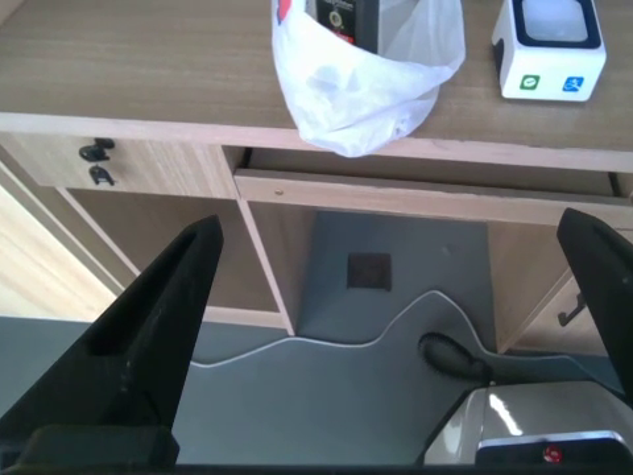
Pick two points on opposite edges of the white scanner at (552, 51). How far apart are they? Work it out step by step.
Real size ≈ 11.0 cm
Opposite edges: (495, 51), (605, 51)
Size in the image = 605 - 495 = 110 px
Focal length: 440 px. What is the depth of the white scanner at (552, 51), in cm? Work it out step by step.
Distance from the camera = focal length · real size / size in the image = 440 · 11.0 / 110 = 44.0 cm
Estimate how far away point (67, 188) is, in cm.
61.2
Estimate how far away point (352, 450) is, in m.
0.937
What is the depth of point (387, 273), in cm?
116.1
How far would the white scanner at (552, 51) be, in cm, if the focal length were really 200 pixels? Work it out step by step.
Distance from the camera = focal length · real size / size in the image = 200 · 11.0 / 110 = 20.0 cm
